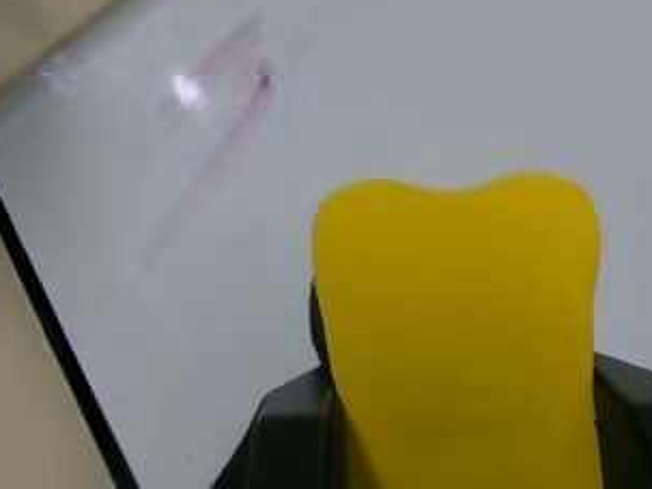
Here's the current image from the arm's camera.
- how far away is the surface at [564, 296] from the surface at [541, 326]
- 0.5 cm
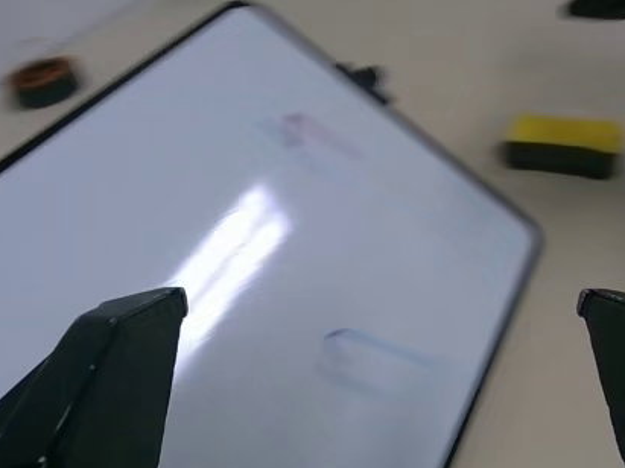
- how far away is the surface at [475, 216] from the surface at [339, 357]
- 11.5 cm
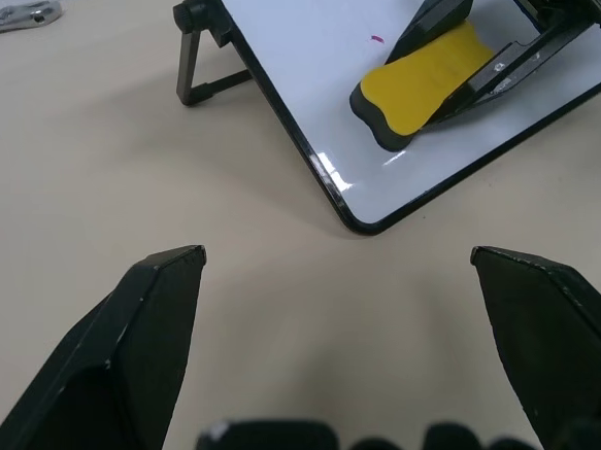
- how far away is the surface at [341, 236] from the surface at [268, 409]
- 7.7 cm
